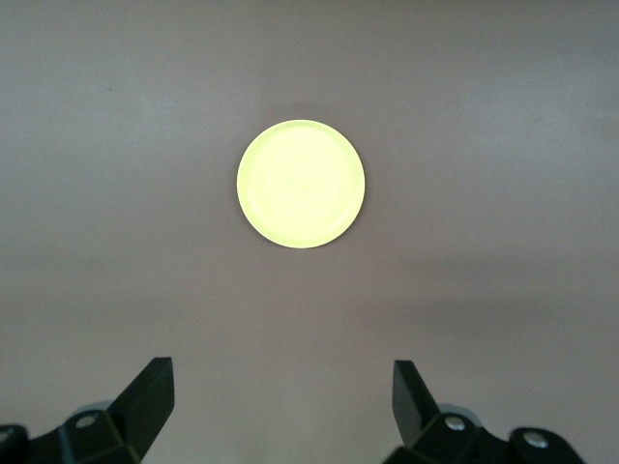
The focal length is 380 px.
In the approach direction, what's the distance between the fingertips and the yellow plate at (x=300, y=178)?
Around 39.9 centimetres to go.
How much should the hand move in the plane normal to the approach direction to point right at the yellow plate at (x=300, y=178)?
The gripper should go 0.3 centimetres to the left and 9.5 centimetres up.
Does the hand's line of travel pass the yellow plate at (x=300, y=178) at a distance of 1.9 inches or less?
no
